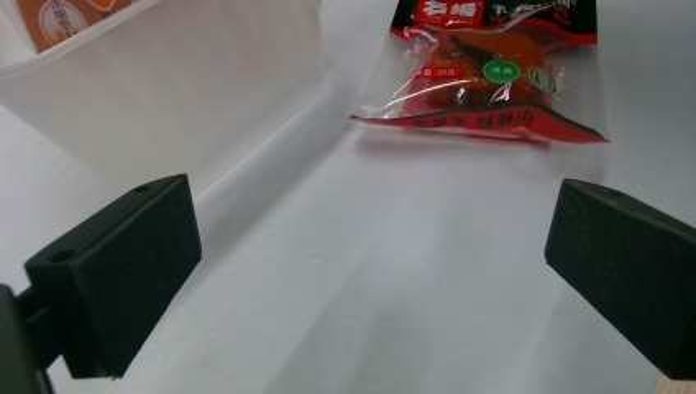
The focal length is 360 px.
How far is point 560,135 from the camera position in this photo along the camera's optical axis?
0.157 m

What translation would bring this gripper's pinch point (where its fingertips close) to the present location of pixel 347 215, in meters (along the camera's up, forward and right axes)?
(-0.002, 0.054, -0.010)

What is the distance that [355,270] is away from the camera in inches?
5.91

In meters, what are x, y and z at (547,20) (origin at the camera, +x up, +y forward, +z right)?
(0.101, 0.202, 0.115)

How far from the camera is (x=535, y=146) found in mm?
174

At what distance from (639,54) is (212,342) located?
0.872ft

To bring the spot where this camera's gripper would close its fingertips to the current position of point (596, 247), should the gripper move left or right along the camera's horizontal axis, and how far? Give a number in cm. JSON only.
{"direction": "right", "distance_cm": 4.2}

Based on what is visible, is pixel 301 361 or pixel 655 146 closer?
pixel 301 361

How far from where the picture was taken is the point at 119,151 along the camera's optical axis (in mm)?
140

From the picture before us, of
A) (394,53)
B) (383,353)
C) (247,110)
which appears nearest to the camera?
(383,353)

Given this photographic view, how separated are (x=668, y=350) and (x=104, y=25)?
0.161 m

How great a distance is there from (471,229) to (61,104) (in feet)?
0.520

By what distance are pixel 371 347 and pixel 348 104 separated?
135 millimetres

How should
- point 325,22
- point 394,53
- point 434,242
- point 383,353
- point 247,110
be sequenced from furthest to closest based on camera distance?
point 325,22 > point 394,53 > point 247,110 > point 434,242 > point 383,353

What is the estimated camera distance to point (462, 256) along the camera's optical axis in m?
0.147

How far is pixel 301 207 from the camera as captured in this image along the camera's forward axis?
172mm

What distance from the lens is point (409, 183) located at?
0.172 metres

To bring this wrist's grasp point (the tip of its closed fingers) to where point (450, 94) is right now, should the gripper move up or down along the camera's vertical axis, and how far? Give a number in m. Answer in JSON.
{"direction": "up", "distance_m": 0.056}

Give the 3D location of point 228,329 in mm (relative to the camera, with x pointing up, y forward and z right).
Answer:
(-54, 143, -47)

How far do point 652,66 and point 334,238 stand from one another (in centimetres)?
19.8

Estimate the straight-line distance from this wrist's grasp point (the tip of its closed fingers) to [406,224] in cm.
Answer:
5.0

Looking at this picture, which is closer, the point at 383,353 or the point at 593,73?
the point at 383,353

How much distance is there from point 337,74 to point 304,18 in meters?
0.055

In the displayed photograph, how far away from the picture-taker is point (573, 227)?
7.9 centimetres

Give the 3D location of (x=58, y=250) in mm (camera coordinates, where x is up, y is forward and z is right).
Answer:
(-9, 57, -47)

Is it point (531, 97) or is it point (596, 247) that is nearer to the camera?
point (596, 247)

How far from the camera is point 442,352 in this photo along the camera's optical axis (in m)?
0.127
